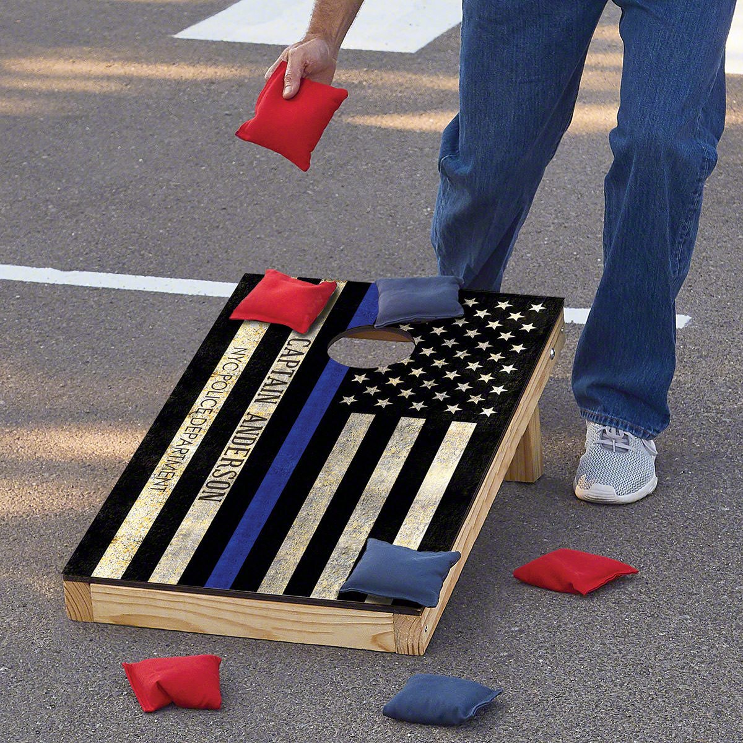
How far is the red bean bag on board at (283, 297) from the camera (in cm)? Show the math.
Opposite edges: (230, 318), (336, 284)
Actual size ≈ 24.1 cm
Size in the image = √((336 − 230)² + (318 − 284)²) = 111 px
Focal length ≈ 2220 px
Depth = focal length × actual size / size in the image = 2220 × 24.1 / 111 = 482.0 cm
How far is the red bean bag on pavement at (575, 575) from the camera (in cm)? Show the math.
Opposite edges: (513, 575), (637, 569)
Actual size ≈ 23.0 cm
Size in the image = √((637 − 513)² + (575 − 569)²) = 124 px
Depth = focal length × actual size / size in the image = 2220 × 23.0 / 124 = 411.8 cm
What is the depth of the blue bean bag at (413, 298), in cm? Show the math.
Opposite edges: (375, 321), (463, 310)
Actual size ≈ 19.1 cm
Size in the image = √((463 − 375)² + (321 − 310)²) = 89 px
Depth = focal length × actual size / size in the image = 2220 × 19.1 / 89 = 476.4 cm
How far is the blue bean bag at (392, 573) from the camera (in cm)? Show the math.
Opposite edges: (340, 593), (459, 553)
Actual size ≈ 20.6 cm
Size in the image = √((459 − 340)² + (593 − 553)²) = 126 px
Depth = focal length × actual size / size in the image = 2220 × 20.6 / 126 = 363.0 cm
